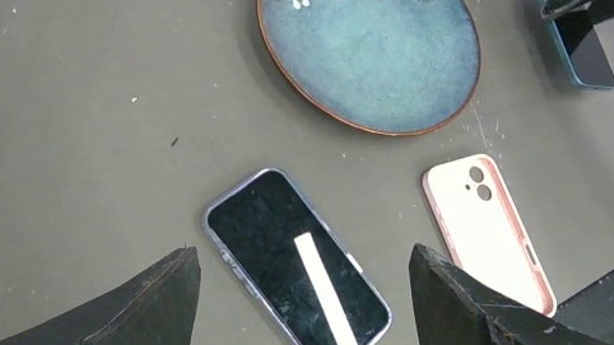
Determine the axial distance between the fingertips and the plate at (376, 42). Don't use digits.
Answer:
twelve inches
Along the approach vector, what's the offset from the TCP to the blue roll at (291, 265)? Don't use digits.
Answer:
not found
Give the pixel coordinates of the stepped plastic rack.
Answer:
not visible
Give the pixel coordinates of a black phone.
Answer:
(305, 285)
